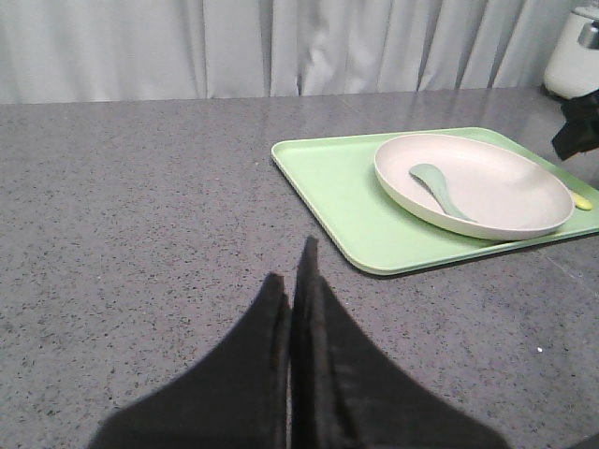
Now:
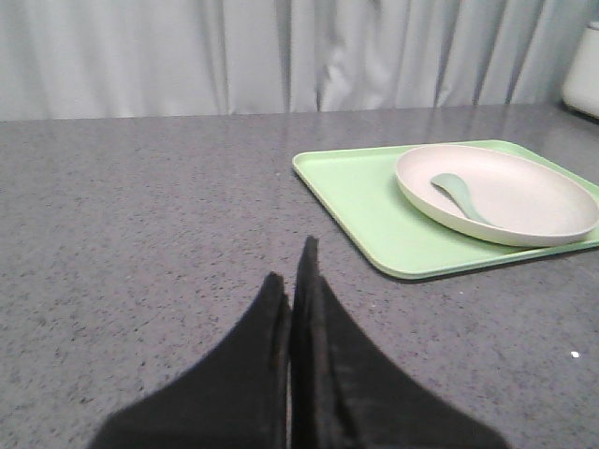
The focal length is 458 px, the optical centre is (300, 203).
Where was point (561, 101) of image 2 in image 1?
[542, 86]
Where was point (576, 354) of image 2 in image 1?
[540, 350]
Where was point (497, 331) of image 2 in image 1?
[466, 328]
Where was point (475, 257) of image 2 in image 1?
[449, 251]
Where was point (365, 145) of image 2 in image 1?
[345, 132]
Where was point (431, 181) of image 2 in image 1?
[410, 172]
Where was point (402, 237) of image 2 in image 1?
[378, 231]
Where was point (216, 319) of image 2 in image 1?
[188, 321]
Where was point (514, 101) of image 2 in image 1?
[496, 85]
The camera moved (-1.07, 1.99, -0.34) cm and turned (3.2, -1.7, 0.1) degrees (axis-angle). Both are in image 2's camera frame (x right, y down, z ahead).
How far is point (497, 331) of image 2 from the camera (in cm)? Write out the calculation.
Match in image 1: (466, 328)
Lens distortion: small
With the camera's turn undone = (466, 328) rotated by (-3.2, 1.7, -0.1) degrees = (485, 357)
Parallax in y = 357 - 331 = 26 px
Pixels from centre = 357 - 203 = 154 px
Depth = (focal length * move down - pixels from centre * move ahead) / parallax = (458 * 1.99 - 154 * (-0.34)) / 26 = (911.42 - (-52.36)) / 26 = 963.78 / 26 = 37.1 cm
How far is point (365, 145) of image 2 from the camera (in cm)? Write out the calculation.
Match in image 1: (345, 132)
Lens distortion: small
With the camera's turn undone = (345, 132) rotated by (-3.2, 1.7, -0.1) degrees = (358, 158)
Parallax in y = 158 - 145 = 13 px
Pixels from centre = 158 - 203 = -45 px
Depth = (focal length * move down - pixels from centre * move ahead) / parallax = (458 * 1.99 - (-45) * (-0.34)) / 13 = (911.42 - 15.3) / 13 = 896.12 / 13 = 68.9 cm
